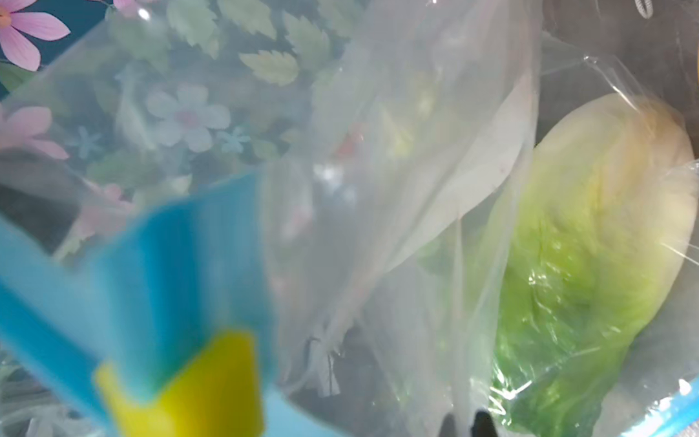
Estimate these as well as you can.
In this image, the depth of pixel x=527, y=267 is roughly 20 cm.
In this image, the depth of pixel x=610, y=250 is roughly 19 cm.
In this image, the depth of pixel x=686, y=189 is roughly 18 cm.
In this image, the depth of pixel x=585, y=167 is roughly 19 cm.
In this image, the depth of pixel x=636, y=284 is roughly 18 cm.
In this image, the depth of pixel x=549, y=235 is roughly 20 cm.
